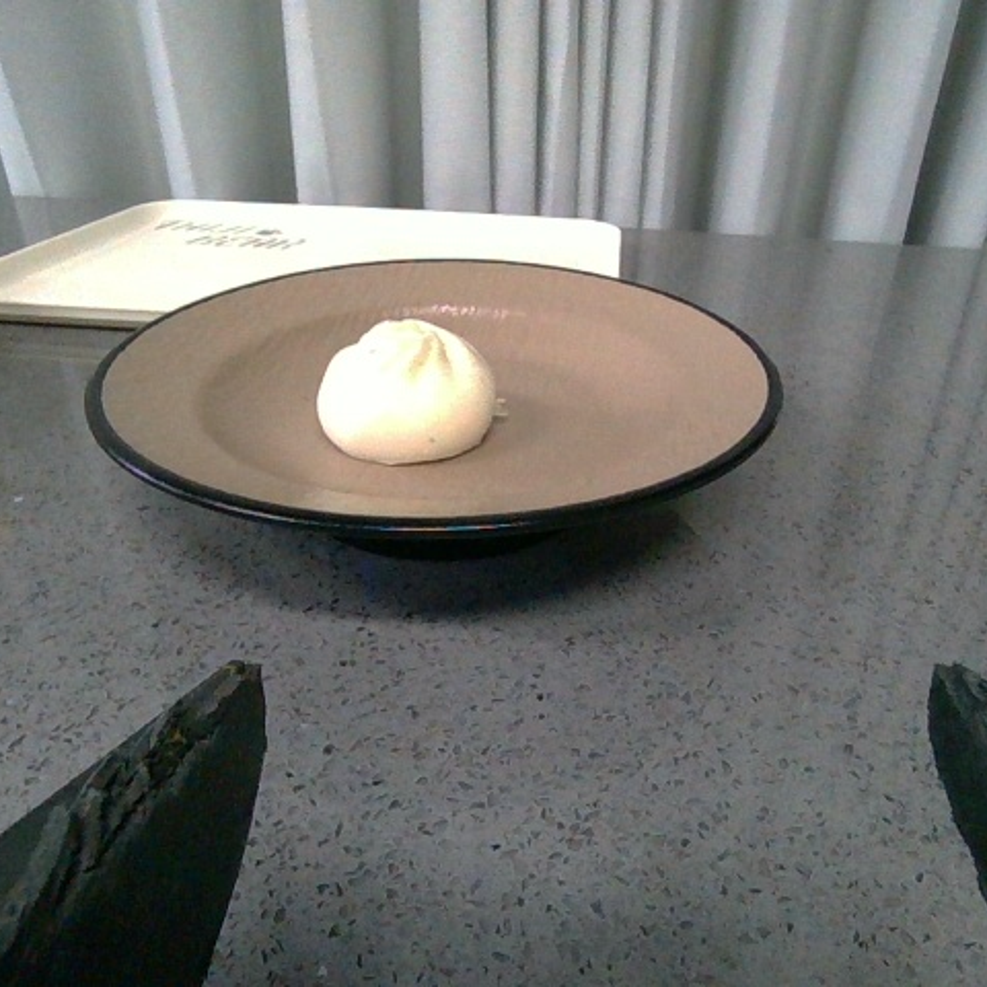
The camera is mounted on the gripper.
lateral delta fingertips to the plate @ (638,395) right: 3.7 centimetres
Forward gap along the gripper's pointing direction between gripper tips and the plate @ (638,395)? approx. 20.1 centimetres
